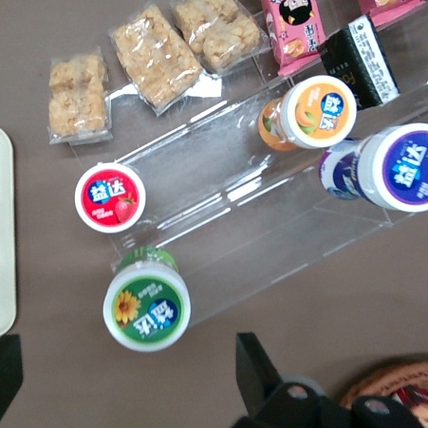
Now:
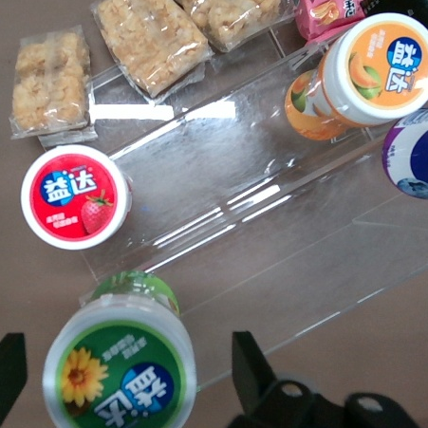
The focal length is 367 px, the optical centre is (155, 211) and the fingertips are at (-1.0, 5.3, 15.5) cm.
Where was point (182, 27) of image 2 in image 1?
[182, 56]
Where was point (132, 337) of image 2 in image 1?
[154, 285]
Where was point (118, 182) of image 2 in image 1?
[139, 187]
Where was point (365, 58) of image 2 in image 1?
[306, 106]
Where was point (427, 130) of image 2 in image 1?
[342, 157]
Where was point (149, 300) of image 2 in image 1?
[163, 265]
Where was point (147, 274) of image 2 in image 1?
[158, 249]
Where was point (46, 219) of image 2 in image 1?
[91, 212]
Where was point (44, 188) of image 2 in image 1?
[90, 192]
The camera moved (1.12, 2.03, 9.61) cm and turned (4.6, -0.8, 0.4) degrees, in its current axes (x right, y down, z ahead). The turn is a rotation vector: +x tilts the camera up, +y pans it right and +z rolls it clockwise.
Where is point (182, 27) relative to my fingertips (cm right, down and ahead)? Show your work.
Same point in image 1: (182, 56)
Lens distortion: small
With the camera's turn undone = (182, 56) rotated by (-4.6, 0.8, -0.4) degrees = (185, 89)
Shift in y = 89 − 27 = 62 px
Pixels from centre = 89 − 211 = -122 px
Depth = (focal length × move down − pixels from centre × move ahead) / shift = (367 × 2.03 − (-122) × 9.61) / 62 = (745.01 − (-1172.42)) / 62 = 1917.43 / 62 = 30.9 cm
Right of the camera = (x − centre x) × depth / focal length = (182 − 155) × 30.9 / 367 = 2.3 cm
Down from the camera = (y − centre y) × depth / focal length = (27 − 211) × 30.9 / 367 = -15.5 cm
From the fingertips = (right, down, depth) − fingertips = (2.3, -15.5, 30.9) − (-1.0, 5.3, 15.5) = (3.3, -20.8, 15.4) cm
Between the fingers? no
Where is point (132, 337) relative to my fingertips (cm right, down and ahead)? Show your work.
Same point in image 1: (154, 285)
Lens distortion: small
With the camera's turn undone = (154, 285) rotated by (-4.6, 0.8, -0.4) degrees = (160, 316)
Shift in x = 160 − 132 = 28 px
Pixels from centre = 160 − 155 = 5 px
Depth = (focal length × move right − pixels from centre × move ahead) / shift = (367 × 1.12 − 5 × 9.61) / 28 = (411.04 − 48.05) / 28 = 362.99 / 28 = 13.0 cm
Right of the camera = (x − centre x) × depth / focal length = (132 − 155) × 13.0 / 367 = -0.8 cm
Down from the camera = (y − centre y) × depth / focal length = (337 − 211) × 13.0 / 367 = 4.5 cm
From the fingertips = (right, down, depth) − fingertips = (-0.8, 4.5, 13.0) − (-1.0, 5.3, 15.5) = (0.2, -0.8, -2.5) cm
Between the fingers? maybe
